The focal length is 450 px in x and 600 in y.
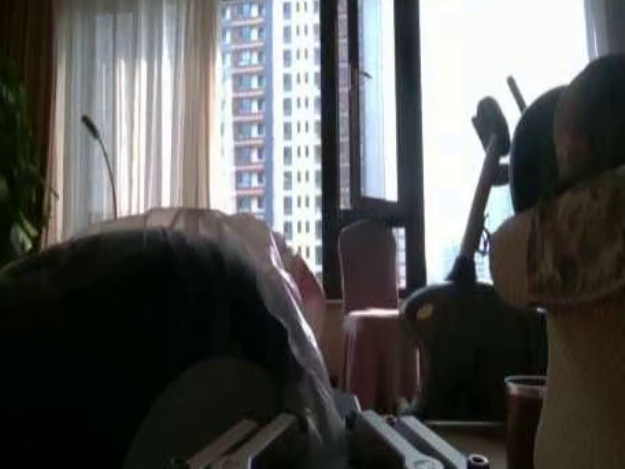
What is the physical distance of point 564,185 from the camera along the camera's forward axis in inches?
42.19

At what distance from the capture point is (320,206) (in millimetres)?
3301

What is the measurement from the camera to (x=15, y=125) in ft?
8.296

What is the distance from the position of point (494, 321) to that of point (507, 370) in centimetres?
18.6

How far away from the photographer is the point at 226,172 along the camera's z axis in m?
3.265

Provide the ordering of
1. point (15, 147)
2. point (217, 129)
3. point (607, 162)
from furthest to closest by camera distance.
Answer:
1. point (217, 129)
2. point (15, 147)
3. point (607, 162)

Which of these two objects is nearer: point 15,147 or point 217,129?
point 15,147

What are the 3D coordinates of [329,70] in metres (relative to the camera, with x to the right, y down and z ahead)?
(0.118, -0.911, 3.378)

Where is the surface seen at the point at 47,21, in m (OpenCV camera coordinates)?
(-1.924, -1.157, 3.164)

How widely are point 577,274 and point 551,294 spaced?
0.119 metres

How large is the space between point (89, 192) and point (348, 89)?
1908 mm

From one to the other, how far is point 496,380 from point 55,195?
283.6 cm

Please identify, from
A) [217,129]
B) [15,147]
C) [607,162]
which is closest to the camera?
[607,162]

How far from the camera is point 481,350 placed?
2.199 m

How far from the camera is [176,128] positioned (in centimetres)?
315.0

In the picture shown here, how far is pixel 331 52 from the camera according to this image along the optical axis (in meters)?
3.390

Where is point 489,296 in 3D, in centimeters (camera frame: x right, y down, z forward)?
(86.3, 23.2, 221.7)

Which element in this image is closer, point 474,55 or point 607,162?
point 607,162

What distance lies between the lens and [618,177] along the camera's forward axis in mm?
822

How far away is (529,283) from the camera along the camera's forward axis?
1077 millimetres

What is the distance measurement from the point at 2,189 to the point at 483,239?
260.4 centimetres

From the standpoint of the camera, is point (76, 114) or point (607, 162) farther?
point (76, 114)

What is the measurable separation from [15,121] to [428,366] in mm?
2522
